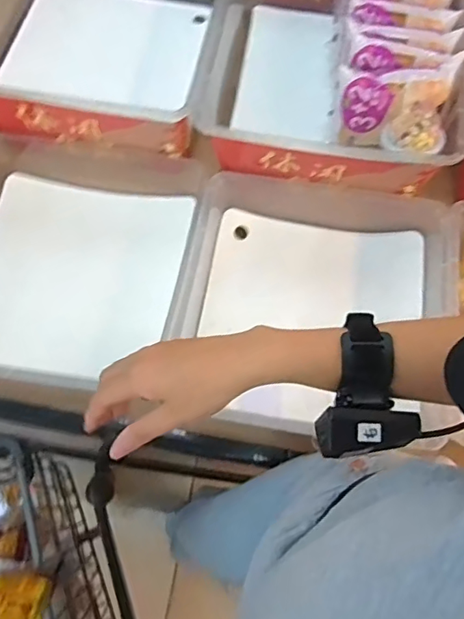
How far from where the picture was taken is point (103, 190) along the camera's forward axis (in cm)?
74.1

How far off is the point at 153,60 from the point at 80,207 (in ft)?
0.769

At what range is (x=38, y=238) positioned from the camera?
0.728m

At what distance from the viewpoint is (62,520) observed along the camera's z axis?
2.433 ft

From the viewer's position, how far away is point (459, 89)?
0.581 metres

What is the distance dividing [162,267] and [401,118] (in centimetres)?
39.0

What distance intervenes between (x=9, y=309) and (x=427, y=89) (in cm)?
58.6

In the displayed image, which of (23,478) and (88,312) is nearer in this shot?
(23,478)

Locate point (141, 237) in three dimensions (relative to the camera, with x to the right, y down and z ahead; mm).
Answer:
(-131, -107, 765)

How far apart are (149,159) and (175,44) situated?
200 mm

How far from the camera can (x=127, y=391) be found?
372 millimetres

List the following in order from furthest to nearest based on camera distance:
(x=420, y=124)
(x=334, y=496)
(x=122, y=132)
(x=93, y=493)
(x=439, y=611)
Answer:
1. (x=93, y=493)
2. (x=122, y=132)
3. (x=420, y=124)
4. (x=334, y=496)
5. (x=439, y=611)

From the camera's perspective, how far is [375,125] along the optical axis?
584 millimetres

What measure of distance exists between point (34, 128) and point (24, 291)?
0.217 meters

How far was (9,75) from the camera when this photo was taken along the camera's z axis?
0.704 m

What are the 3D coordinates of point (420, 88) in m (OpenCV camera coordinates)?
(0.208, -0.244, 0.554)

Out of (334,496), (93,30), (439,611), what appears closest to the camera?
(439,611)

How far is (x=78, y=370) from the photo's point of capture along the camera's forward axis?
29.45 inches

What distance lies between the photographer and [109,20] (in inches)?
29.06

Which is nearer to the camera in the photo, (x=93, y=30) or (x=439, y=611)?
(x=439, y=611)

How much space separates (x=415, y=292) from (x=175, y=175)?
34.0 centimetres

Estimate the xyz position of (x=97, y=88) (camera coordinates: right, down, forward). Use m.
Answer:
(-0.187, -0.311, 0.728)
